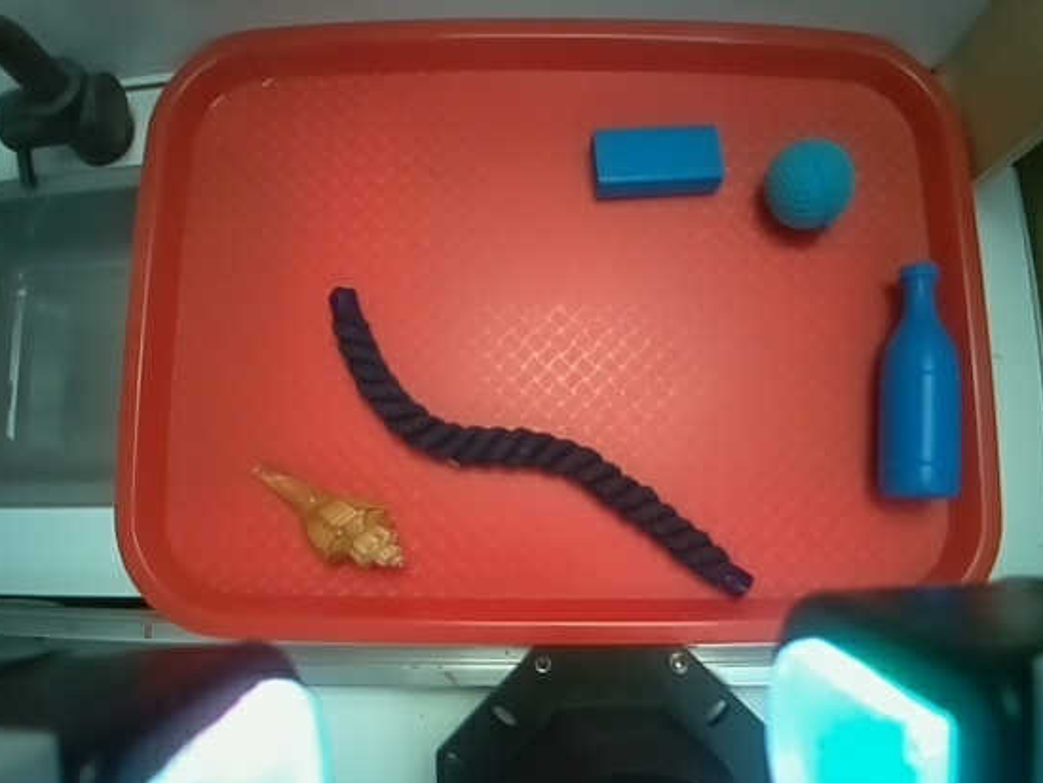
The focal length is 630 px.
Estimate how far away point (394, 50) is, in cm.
30.3
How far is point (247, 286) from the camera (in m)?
0.30
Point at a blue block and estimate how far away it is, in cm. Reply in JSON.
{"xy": [658, 162], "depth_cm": 29.0}
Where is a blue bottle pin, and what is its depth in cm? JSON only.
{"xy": [918, 390], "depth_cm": 27.5}
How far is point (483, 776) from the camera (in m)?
0.27
